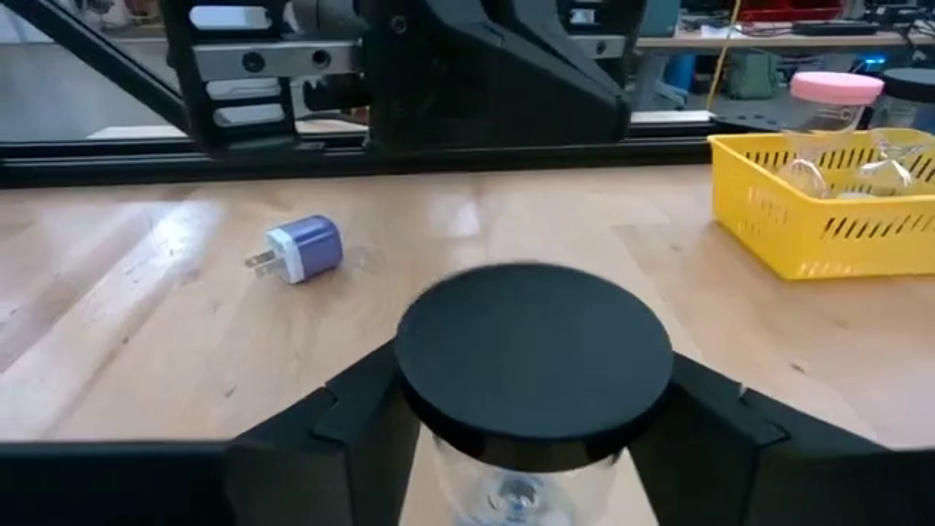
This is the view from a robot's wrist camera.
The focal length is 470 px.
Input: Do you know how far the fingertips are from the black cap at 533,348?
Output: 0.032 m
